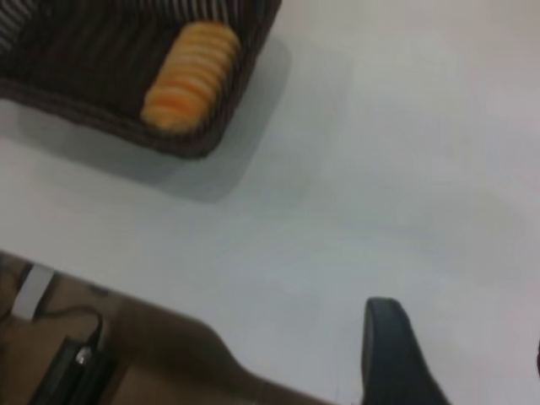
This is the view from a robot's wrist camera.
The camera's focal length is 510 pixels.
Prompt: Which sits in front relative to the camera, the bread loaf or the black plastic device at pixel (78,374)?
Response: bread loaf

